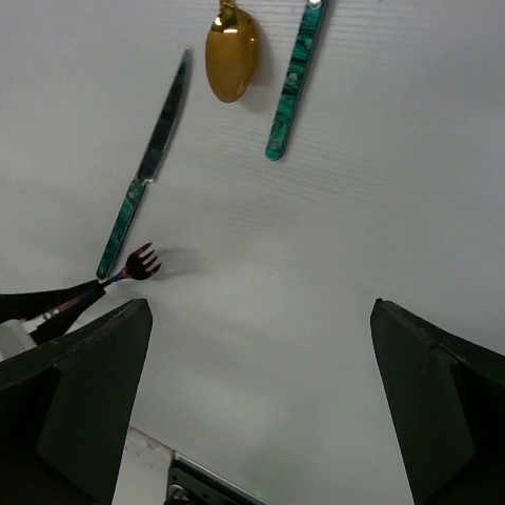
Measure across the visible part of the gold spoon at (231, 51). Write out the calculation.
Physical size ≈ 3.6 cm
Edges: (206, 49), (257, 53)
Apparent size = √((257 − 206)² + (53 − 49)²) = 51 px
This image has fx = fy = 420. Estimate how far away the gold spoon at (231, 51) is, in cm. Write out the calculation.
Distance = focal length × physical size ÷ apparent size = 420 × 3.6 ÷ 51 = 29.6 cm
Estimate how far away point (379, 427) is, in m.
0.328
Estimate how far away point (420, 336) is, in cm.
10.3
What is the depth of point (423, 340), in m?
0.100
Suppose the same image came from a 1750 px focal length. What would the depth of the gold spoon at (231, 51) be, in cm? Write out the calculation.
Distance = focal length × physical size ÷ apparent size = 1750 × 3.6 ÷ 51 = 123.5 cm
